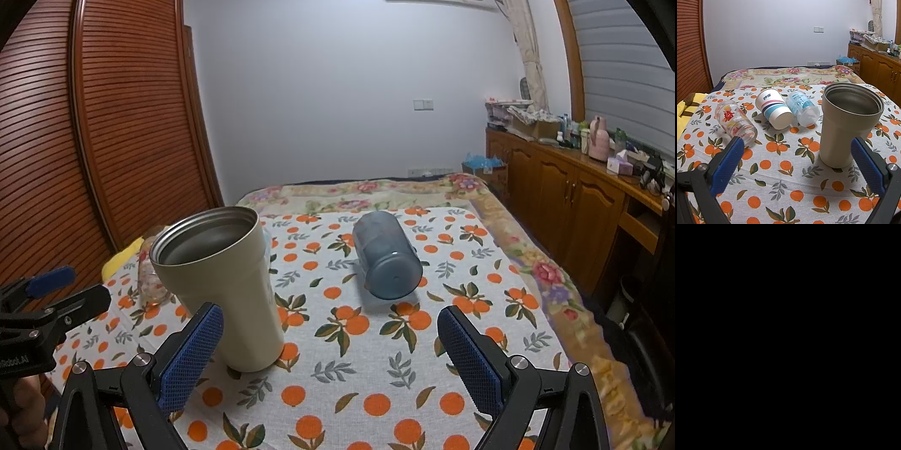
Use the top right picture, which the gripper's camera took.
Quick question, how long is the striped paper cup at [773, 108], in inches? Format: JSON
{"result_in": 4.1}
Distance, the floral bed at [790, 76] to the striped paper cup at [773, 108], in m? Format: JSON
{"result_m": 1.040}
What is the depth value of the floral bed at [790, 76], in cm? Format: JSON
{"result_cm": 130.4}
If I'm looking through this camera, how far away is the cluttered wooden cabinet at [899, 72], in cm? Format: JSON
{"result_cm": 122.8}
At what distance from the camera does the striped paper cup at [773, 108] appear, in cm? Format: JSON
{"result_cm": 29.2}
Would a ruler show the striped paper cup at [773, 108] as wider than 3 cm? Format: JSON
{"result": true}
